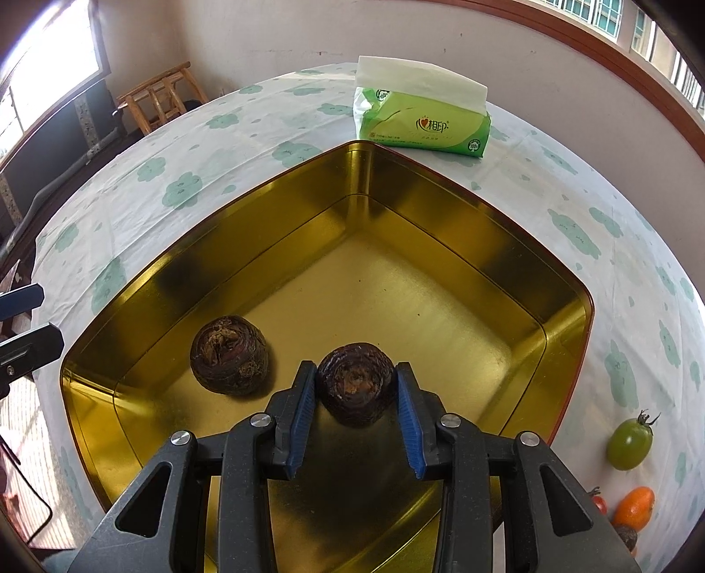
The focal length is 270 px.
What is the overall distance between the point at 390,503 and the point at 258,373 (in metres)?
0.09

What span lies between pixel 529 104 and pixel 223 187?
69.9cm

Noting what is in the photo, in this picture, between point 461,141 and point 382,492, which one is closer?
point 382,492

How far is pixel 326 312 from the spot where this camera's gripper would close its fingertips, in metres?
0.04

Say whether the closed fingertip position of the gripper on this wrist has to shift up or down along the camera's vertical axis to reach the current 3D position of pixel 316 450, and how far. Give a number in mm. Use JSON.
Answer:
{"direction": "down", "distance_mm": 36}

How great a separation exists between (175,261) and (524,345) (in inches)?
7.90

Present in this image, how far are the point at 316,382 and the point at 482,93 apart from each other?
289 mm

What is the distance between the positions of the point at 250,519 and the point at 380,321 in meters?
0.12

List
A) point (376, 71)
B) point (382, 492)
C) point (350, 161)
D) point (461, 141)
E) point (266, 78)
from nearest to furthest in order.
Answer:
point (382, 492) < point (350, 161) < point (376, 71) < point (461, 141) < point (266, 78)

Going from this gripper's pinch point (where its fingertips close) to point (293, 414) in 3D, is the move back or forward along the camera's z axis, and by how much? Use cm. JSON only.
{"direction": "back", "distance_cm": 4.7}

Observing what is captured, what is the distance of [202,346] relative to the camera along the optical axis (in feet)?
0.36

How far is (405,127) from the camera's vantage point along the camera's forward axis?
8.43 inches

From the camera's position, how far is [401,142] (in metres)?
0.23

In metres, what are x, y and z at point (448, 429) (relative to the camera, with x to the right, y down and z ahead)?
(0.029, 0.040, 0.072)

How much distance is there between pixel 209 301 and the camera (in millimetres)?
149

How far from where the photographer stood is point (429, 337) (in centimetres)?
14.3

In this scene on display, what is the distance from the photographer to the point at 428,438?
0.07 meters

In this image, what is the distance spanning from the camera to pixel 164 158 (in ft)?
0.81

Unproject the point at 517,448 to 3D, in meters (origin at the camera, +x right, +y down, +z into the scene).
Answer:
(0.049, 0.044, 0.061)

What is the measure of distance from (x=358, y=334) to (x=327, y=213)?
92 millimetres

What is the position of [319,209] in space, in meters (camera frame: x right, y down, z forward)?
(-0.024, -0.062, 0.181)

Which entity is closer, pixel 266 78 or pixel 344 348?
pixel 344 348

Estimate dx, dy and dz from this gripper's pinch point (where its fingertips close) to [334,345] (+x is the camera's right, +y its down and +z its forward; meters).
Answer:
(-0.011, -0.012, 0.011)

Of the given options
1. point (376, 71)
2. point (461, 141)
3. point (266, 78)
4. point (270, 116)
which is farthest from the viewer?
point (266, 78)

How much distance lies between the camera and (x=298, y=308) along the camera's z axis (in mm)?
150

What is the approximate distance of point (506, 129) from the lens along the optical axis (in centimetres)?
30.0

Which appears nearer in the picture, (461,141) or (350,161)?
(350,161)
